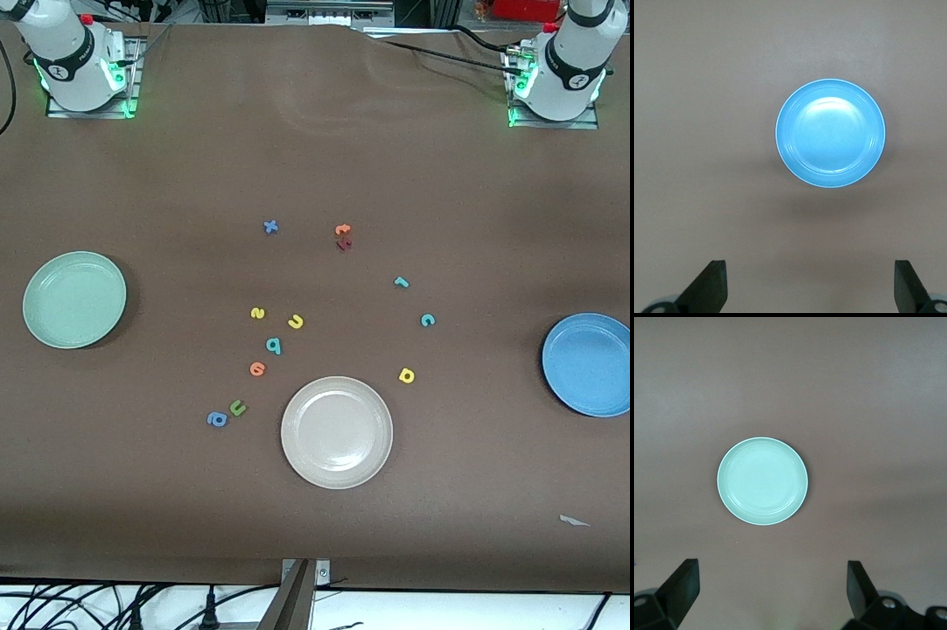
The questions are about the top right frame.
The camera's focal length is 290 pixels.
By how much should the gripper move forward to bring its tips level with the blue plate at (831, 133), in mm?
379 millimeters.
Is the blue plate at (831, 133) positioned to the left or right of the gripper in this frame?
Right.
